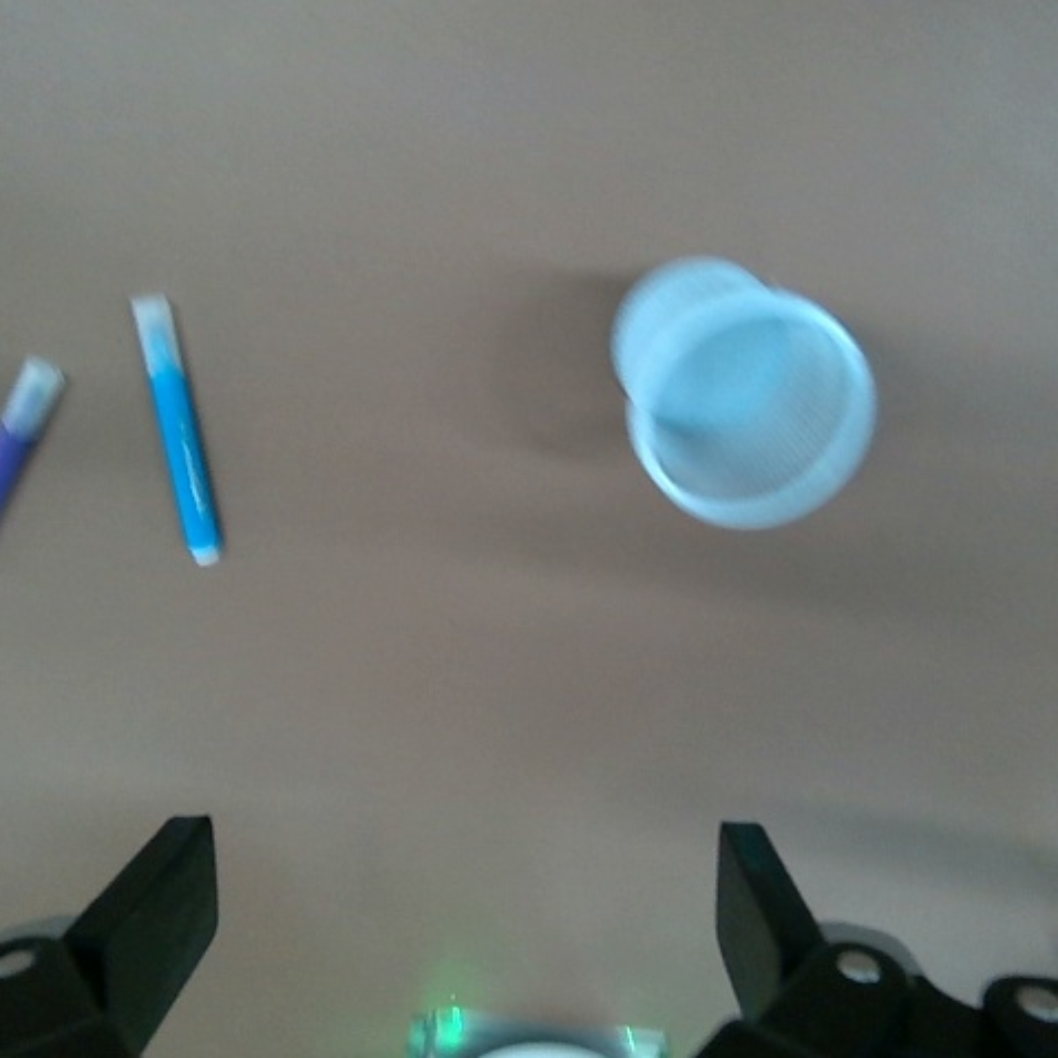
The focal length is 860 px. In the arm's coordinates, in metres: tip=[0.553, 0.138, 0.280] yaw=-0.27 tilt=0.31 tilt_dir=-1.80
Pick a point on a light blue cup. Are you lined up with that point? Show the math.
Light blue cup: pixel (752, 394)
Spot straight below the gripper: (496, 417)
Gap right in the picture ≈ 0.123 m
Gap up in the picture ≈ 0.011 m
Picture right, in the arm's axes = (cos(yaw), sin(yaw)) = (cos(-0.27), sin(-0.27)) = (0.964, -0.267)
Picture up, in the arm's axes = (-sin(yaw), cos(yaw)) = (0.267, 0.964)
Move = gap right · picture right + gap up · picture up = 0.123 · (0.964, -0.267) + 0.011 · (0.267, 0.964) = (0.122, -0.022) m
Target = tip + move = (0.553, 0.138) + (0.122, -0.022) = (0.675, 0.116) m
Distance to move = √(0.122² + (-0.022)²) = 0.124 m
Lined up (within 0.02 m)? 0.124 ≥ 0.02, so no
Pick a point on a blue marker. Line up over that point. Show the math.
Blue marker: pixel (153, 308)
Spot straight below the gripper: (496, 417)
Gap right in the picture ≈ -0.155 m
Gap up in the picture ≈ 0.056 m
Picture right, in the arm's axes = (cos(yaw), sin(yaw)) = (cos(-0.27), sin(-0.27)) = (0.964, -0.267)
Picture up, in the arm's axes = (-sin(yaw), cos(yaw)) = (0.267, 0.964)
Move = gap right · picture right + gap up · picture up = -0.155 · (0.964, -0.267) + 0.056 · (0.267, 0.964) = (-0.134, 0.095) m
Target = tip + move = (0.553, 0.138) + (-0.134, 0.095) = (0.419, 0.233) m
Distance to move = √((-0.134)² + 0.095²) = 0.164 m
Lined up already (within 0.02 m)? 0.164 ≥ 0.02, so no
